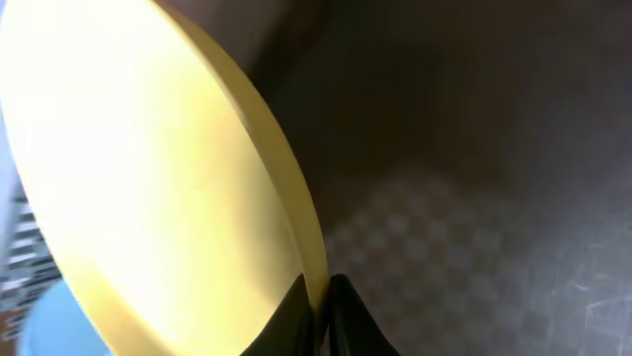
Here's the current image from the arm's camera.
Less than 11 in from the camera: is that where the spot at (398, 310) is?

yes

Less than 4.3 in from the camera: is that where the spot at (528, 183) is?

no

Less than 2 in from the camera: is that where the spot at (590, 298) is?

no

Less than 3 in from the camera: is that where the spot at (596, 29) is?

no

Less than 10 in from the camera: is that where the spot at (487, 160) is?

yes

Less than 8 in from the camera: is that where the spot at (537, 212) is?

yes

